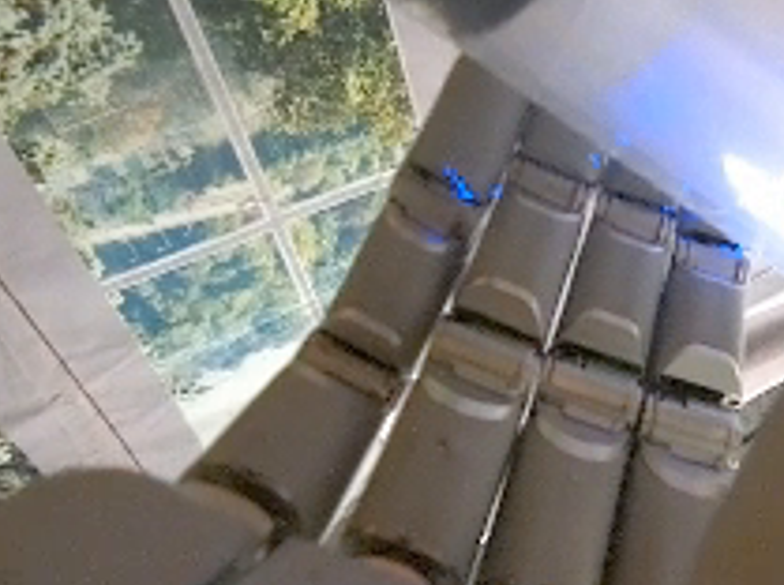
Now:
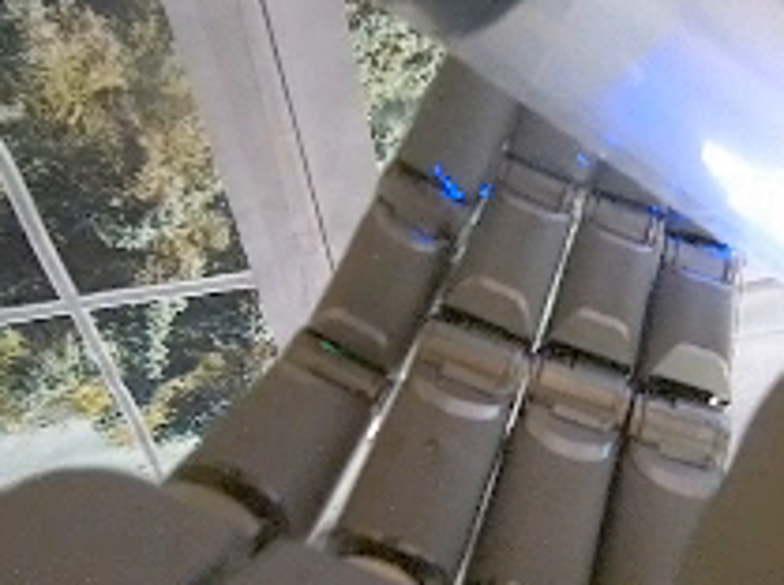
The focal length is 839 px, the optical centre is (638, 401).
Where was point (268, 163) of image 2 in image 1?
out of view
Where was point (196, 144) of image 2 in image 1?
out of view
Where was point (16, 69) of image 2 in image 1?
out of view
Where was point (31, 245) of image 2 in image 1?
out of view
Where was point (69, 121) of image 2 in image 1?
out of view
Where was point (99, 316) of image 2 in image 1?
out of view
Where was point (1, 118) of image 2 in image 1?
out of view
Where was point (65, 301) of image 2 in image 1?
out of view
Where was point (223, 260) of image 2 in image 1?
out of view
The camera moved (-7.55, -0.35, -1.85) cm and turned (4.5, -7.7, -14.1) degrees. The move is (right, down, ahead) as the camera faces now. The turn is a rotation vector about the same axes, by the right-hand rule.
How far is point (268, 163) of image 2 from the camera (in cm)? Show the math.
Same point in image 1: out of view, so can't triangulate
Estimated depth ~ 54.9 cm
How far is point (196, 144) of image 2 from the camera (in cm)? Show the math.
Same point in image 1: out of view, so can't triangulate
Estimated depth ~ 53.0 cm
